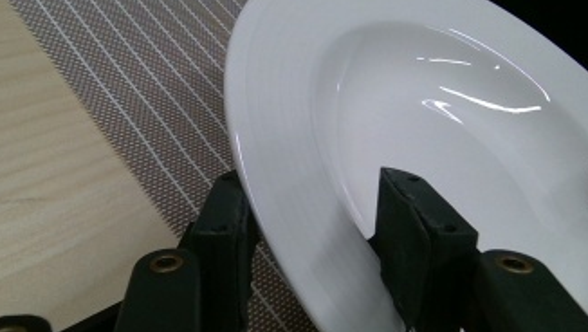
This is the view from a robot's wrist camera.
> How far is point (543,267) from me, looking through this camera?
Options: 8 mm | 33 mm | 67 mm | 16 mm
67 mm
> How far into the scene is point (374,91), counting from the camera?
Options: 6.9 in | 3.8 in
6.9 in
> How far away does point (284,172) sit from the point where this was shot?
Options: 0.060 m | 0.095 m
0.095 m
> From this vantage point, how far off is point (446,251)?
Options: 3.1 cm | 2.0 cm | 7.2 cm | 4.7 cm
7.2 cm
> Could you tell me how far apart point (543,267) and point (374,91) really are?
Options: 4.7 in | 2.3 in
4.7 in
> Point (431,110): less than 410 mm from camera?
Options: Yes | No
Yes
